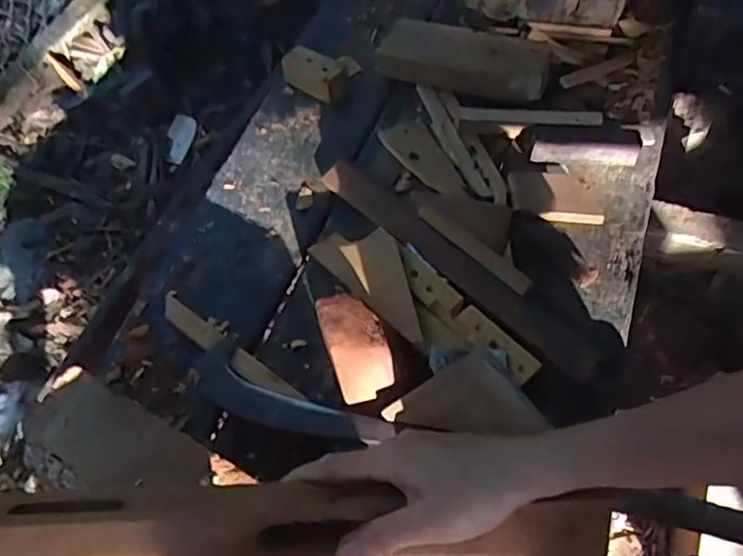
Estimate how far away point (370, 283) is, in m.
0.779
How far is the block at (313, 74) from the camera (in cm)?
103.3
